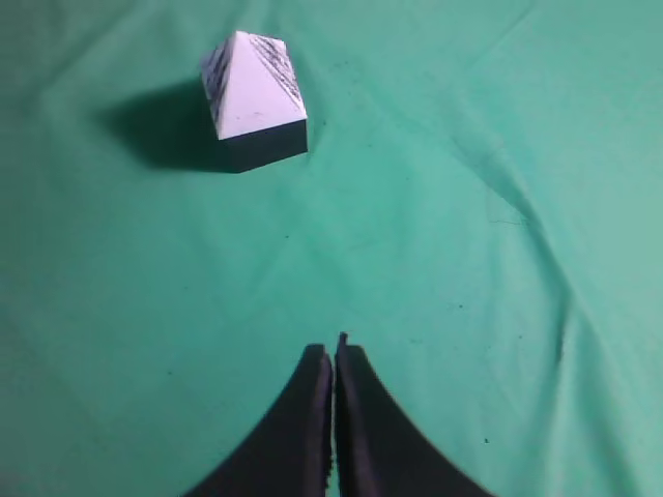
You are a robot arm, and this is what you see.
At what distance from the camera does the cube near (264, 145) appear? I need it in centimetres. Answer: 35.5 centimetres.
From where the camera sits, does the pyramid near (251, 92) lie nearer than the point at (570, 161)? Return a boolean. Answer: True
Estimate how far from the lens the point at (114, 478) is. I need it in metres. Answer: 0.322 metres.
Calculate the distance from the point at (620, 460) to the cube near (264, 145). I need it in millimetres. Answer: 323 millimetres.
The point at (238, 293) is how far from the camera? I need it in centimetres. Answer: 36.7 centimetres.
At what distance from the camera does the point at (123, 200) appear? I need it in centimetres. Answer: 38.1 centimetres.
